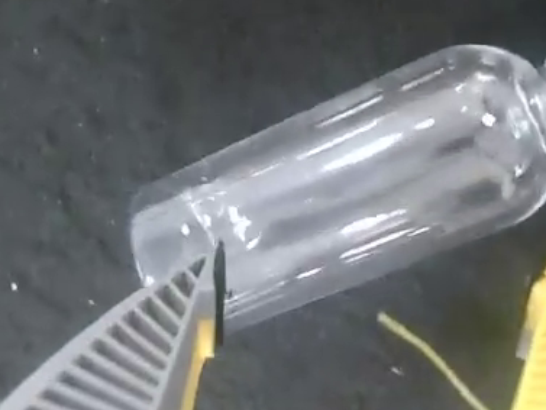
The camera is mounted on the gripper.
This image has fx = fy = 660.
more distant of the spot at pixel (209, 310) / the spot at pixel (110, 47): The spot at pixel (110, 47)
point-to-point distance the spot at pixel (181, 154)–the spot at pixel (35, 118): 1.8 inches
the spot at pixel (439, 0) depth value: 6.3 inches
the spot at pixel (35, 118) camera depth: 7.7 inches
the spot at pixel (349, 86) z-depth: 6.8 inches
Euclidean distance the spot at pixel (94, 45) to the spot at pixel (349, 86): 2.9 inches
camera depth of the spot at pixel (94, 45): 7.3 inches
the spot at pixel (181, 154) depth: 7.4 inches
